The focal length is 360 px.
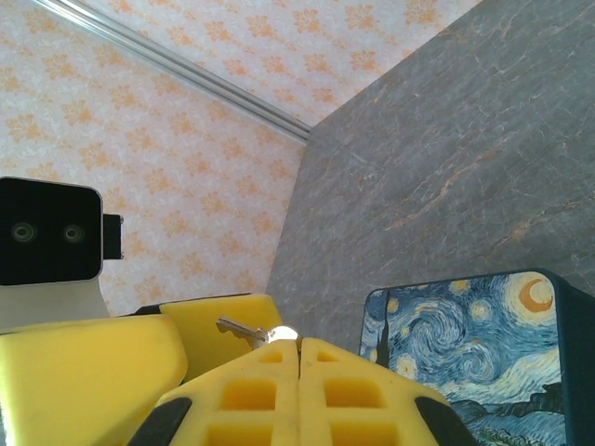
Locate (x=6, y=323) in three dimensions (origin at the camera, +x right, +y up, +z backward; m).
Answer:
(-0.109, -0.038, -0.133)

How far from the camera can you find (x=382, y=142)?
57.6 cm

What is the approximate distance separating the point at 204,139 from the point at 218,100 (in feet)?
0.343

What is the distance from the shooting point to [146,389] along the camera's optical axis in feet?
0.261

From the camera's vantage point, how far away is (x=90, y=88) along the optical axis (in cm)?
72.6

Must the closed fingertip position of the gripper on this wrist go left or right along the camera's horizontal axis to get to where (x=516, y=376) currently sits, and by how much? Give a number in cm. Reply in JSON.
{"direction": "right", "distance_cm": 12.4}

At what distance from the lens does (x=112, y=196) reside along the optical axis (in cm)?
71.2

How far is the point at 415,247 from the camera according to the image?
0.427m

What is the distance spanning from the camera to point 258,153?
34.60 inches

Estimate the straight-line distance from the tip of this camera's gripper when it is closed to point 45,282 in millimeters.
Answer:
116

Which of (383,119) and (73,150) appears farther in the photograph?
(73,150)

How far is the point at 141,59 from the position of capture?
30.73 inches

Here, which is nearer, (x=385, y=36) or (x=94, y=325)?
(x=94, y=325)

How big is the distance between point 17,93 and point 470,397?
0.845 m

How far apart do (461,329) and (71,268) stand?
0.236 metres

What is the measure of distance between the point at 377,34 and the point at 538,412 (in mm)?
583

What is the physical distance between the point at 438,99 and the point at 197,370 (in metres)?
0.476

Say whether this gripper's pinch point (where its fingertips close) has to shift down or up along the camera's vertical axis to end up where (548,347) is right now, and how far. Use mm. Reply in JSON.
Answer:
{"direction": "down", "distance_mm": 36}

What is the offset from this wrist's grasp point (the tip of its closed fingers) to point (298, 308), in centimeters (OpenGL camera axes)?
(-0.5, -11.5, -52.5)

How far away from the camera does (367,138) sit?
620mm

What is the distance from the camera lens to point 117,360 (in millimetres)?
81

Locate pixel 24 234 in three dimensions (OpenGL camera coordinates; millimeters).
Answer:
(-109, -6, -142)

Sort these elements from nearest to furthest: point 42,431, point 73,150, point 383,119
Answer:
point 42,431 → point 383,119 → point 73,150

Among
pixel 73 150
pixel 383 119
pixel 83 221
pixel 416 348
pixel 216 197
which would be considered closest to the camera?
pixel 83 221

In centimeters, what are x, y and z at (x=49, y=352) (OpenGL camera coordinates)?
(-5.5, -2.9, -7.9)

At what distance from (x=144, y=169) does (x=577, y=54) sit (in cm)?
71.5

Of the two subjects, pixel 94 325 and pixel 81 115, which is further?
pixel 81 115
